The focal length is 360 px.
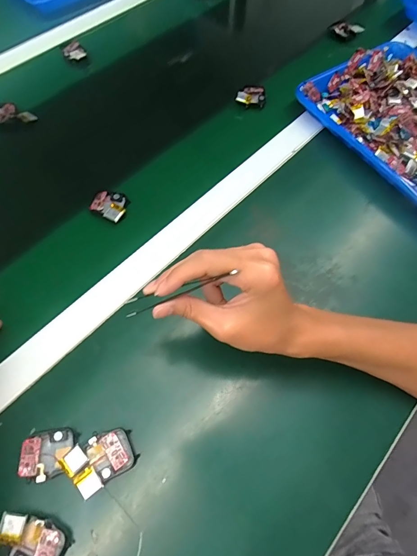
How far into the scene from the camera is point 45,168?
105.8 cm

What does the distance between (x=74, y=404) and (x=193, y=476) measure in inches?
5.30

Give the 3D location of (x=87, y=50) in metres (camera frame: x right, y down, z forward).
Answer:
(-0.205, -0.384, 0.601)

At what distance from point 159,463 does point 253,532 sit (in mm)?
100

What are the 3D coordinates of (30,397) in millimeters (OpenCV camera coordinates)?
(-176, 118, 352)

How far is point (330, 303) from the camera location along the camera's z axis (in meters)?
0.409

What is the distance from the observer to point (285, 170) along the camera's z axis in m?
0.498

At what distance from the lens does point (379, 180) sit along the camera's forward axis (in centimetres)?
49.7

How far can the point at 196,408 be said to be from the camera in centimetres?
35.3

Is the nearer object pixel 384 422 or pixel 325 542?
pixel 325 542

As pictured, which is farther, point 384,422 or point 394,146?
point 394,146

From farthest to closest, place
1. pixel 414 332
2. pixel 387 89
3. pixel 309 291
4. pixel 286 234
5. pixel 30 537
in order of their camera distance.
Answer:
1. pixel 387 89
2. pixel 286 234
3. pixel 309 291
4. pixel 414 332
5. pixel 30 537

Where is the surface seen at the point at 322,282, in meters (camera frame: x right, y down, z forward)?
(0.135, 0.005, 0.420)

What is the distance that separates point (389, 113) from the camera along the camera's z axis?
0.529 meters

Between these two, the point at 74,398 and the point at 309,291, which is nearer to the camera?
the point at 74,398

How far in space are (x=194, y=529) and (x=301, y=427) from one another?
0.132 meters

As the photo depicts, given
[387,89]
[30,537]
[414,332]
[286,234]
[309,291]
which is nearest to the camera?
[30,537]

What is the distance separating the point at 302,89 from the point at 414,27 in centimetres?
32.4

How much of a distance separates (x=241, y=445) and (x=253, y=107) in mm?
480

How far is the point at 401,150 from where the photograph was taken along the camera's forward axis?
0.486 meters

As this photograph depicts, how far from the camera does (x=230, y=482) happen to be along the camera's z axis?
32.4 centimetres

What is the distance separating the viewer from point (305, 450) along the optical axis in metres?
0.341

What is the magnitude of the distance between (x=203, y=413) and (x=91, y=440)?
0.346ft
